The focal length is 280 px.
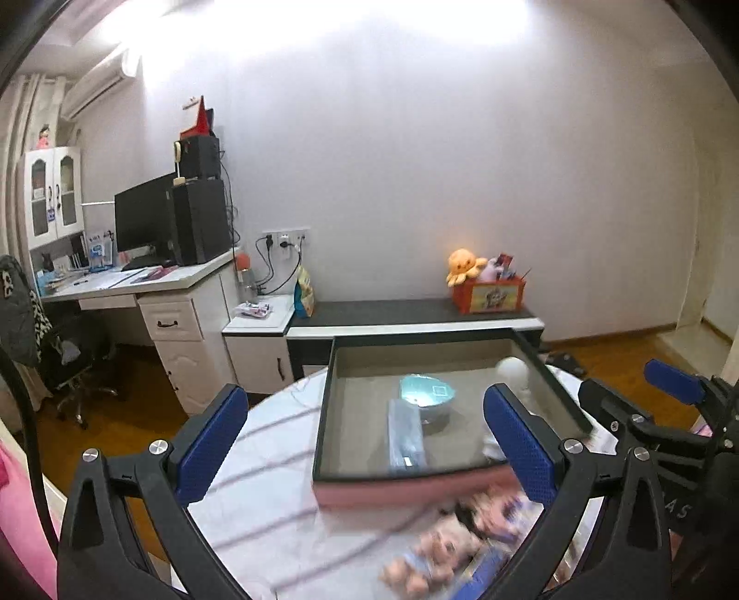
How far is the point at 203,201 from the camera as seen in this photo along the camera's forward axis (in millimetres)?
1026

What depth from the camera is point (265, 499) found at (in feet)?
0.701

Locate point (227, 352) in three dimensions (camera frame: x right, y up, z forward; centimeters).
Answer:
(-60.7, -21.4, 115.6)

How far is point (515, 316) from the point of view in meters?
1.212

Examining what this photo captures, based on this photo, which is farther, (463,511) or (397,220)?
(397,220)

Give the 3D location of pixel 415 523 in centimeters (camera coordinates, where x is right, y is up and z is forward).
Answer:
(4.5, -19.0, 19.1)

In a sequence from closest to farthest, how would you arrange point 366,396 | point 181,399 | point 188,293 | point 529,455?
point 529,455, point 366,396, point 188,293, point 181,399

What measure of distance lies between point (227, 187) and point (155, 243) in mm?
489

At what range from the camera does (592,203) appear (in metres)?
1.209

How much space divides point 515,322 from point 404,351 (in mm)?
991

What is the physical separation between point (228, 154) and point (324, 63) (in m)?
0.658

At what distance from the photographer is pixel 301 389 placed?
375 mm

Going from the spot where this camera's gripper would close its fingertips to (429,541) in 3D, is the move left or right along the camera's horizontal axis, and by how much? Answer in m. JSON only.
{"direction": "right", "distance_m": 0.048}

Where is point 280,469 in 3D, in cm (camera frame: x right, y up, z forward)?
(-8.6, -17.0, 24.9)

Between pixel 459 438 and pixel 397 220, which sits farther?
pixel 397 220

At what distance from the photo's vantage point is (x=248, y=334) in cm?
111.8

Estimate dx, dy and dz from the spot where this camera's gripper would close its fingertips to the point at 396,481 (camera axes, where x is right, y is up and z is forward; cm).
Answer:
(2.6, -10.5, 6.2)

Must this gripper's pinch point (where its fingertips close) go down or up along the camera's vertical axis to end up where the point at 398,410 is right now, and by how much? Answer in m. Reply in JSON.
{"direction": "down", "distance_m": 0.064}

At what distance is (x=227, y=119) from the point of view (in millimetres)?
1090

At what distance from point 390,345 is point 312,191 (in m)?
1.071

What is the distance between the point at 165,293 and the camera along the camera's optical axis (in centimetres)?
89.0

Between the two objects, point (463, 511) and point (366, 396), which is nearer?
point (463, 511)

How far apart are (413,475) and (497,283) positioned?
1.185 metres

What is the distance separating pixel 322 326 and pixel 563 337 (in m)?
1.559

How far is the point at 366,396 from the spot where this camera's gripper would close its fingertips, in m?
0.242

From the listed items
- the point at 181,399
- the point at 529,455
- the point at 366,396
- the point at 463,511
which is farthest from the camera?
the point at 181,399

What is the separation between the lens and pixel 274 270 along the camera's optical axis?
4.556 feet
